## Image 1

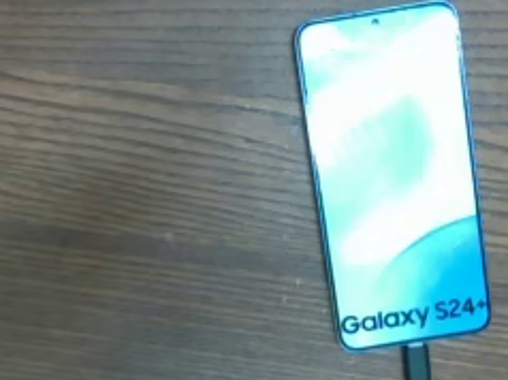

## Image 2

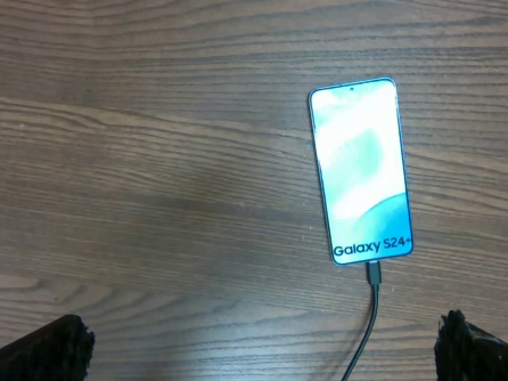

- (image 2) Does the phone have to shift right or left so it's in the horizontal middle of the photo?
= left
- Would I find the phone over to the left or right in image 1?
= right
